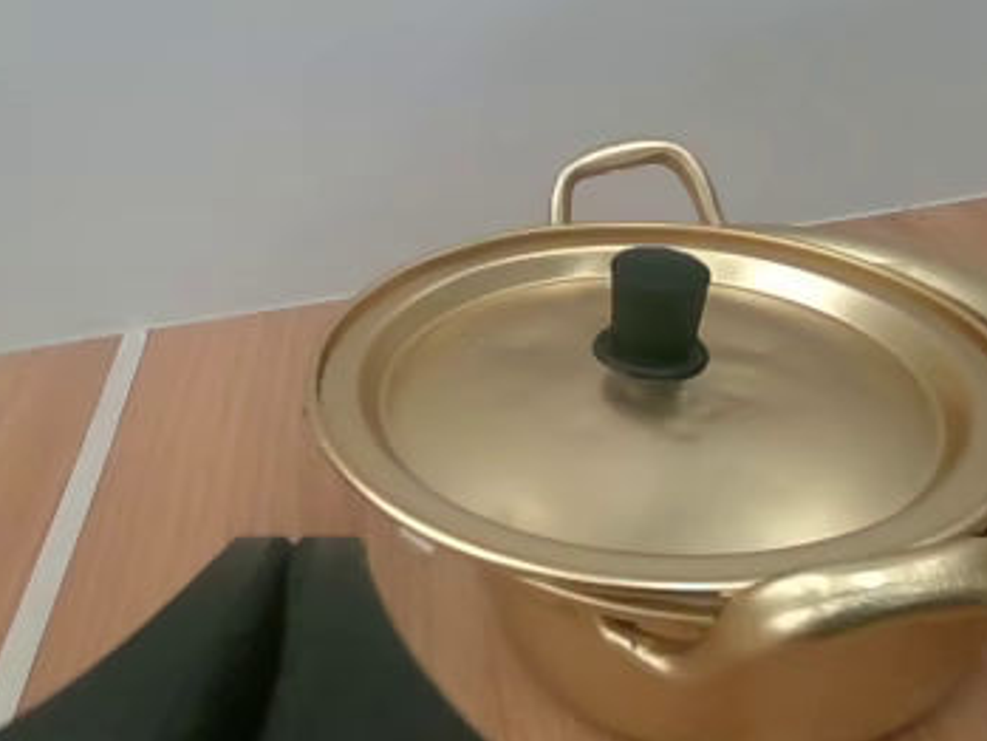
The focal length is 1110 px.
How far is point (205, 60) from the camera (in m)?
0.439
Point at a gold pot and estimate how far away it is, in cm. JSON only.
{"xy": [736, 485], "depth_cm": 23.2}
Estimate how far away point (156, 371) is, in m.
0.467
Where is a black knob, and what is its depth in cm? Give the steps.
Position in the image: (657, 315)
Opposite edges: (648, 380), (658, 248)
Apparent size = sqrt((658 - 648)^2 + (380 - 248)^2) = 132 px
Physical size ≈ 3.3 cm
Depth = focal length * physical size / apparent size = 1110 * 3.3 / 132 = 27.8 cm
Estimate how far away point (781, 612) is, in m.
0.197
